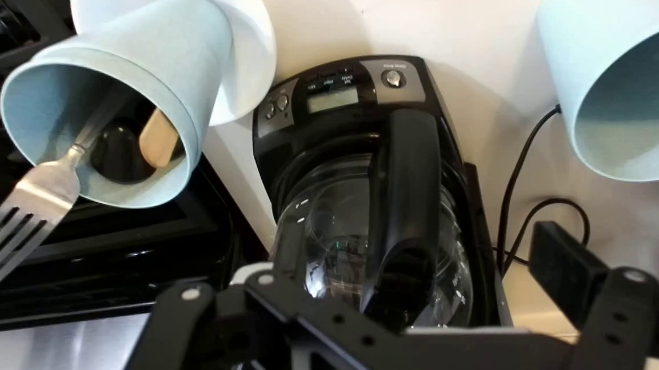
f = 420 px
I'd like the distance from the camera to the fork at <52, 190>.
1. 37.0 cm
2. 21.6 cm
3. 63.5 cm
2
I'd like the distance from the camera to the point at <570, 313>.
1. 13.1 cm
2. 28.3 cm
1
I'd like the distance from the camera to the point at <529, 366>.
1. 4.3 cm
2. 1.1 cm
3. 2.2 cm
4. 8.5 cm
4
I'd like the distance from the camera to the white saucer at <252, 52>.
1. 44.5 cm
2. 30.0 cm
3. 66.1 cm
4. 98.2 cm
2
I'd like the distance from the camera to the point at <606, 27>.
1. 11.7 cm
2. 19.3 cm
2
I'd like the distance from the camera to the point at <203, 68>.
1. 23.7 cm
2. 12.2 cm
1
